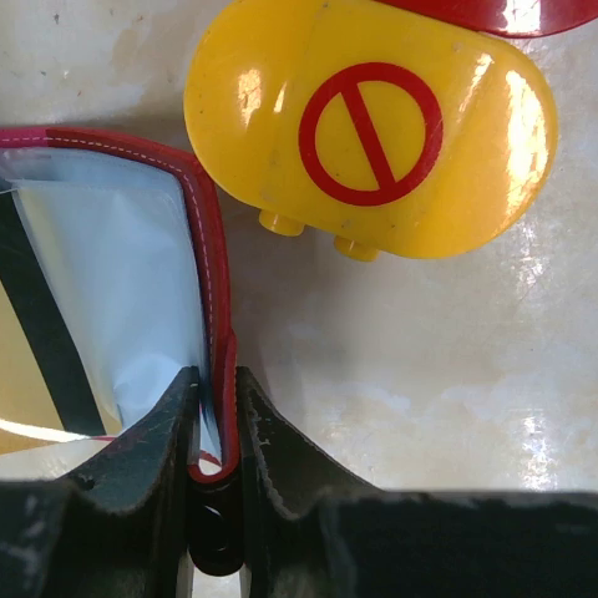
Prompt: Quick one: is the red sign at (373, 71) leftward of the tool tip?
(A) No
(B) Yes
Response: A

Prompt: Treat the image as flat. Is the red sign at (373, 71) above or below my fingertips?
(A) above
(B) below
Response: A

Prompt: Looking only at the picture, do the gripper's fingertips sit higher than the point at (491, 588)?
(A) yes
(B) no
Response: A

